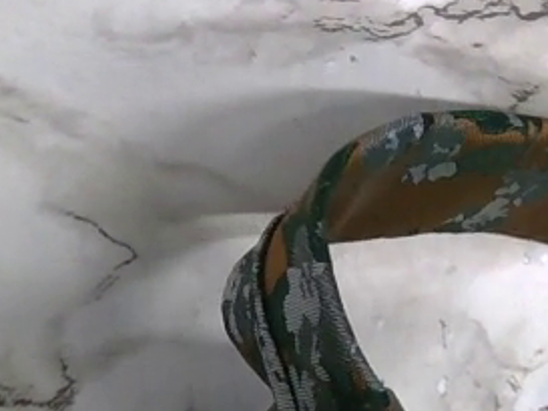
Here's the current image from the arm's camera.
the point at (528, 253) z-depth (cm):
17.4
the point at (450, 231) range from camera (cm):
16.2
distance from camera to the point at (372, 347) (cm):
16.6
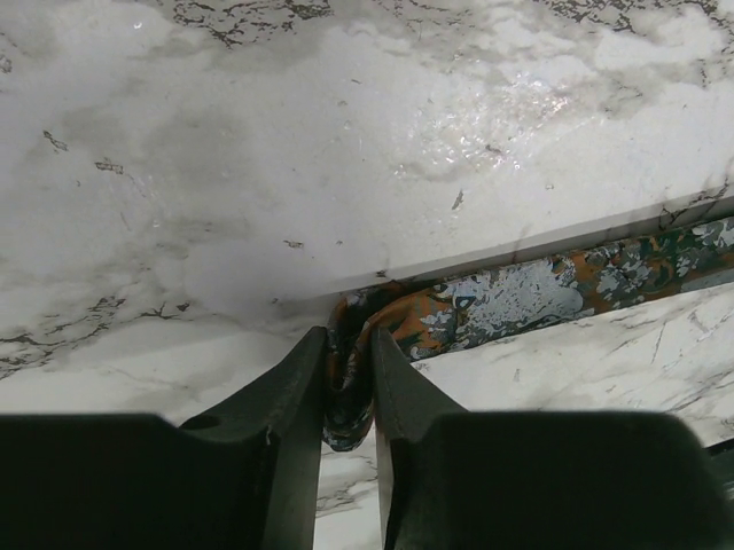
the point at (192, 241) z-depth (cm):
13.2
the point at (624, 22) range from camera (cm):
13.1
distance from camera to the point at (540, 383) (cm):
22.3
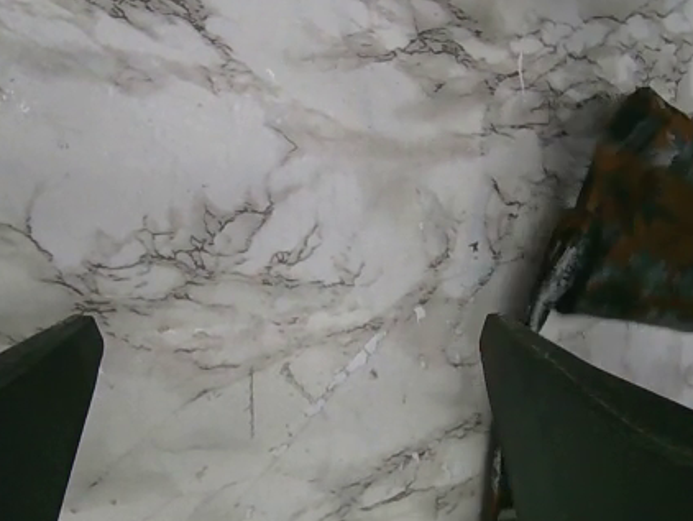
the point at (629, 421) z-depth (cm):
8.7
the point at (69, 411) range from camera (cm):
13.0
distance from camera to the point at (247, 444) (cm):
28.3
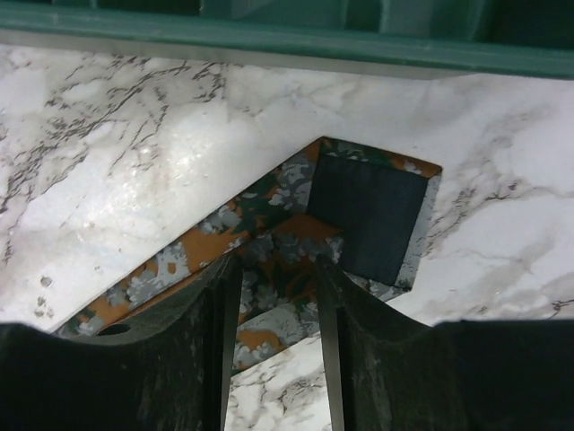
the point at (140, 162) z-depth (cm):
15.8
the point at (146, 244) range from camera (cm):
16.8
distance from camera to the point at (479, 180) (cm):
15.6
